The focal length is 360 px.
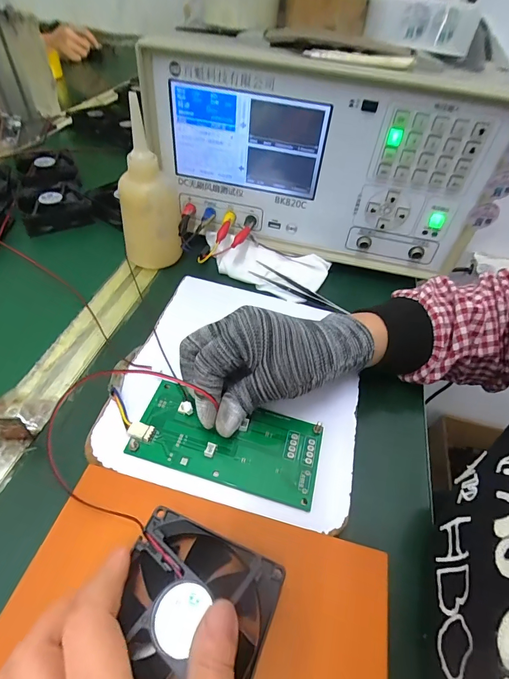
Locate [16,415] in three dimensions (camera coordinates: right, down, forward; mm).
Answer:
(-182, 58, 275)

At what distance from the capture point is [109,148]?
2.228 feet

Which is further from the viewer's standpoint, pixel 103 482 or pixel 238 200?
pixel 238 200

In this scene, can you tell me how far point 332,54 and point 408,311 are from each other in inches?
9.13

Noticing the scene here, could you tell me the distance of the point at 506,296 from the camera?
31.9 cm

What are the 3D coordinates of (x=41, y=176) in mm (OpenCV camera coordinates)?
(-300, -229, 508)

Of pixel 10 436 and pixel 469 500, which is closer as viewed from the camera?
pixel 469 500

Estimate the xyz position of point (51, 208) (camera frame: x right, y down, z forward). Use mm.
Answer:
(-261, -169, 463)

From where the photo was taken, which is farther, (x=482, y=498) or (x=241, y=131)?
(x=241, y=131)

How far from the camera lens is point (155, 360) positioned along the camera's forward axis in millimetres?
303

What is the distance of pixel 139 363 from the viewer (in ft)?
1.00

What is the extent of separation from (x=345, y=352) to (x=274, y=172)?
22.6 centimetres

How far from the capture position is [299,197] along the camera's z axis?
0.39 metres

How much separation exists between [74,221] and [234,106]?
251 millimetres

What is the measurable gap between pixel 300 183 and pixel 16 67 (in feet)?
1.70

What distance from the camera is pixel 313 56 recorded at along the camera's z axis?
312mm

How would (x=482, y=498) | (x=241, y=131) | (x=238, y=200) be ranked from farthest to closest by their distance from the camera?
(x=238, y=200), (x=241, y=131), (x=482, y=498)

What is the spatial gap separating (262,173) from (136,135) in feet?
0.42

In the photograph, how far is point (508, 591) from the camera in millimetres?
162

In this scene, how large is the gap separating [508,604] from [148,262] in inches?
15.63

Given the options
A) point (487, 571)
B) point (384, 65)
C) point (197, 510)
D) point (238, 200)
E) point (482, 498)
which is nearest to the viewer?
point (487, 571)

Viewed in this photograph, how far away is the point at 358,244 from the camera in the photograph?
1.364 ft

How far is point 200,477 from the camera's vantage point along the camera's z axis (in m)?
0.25
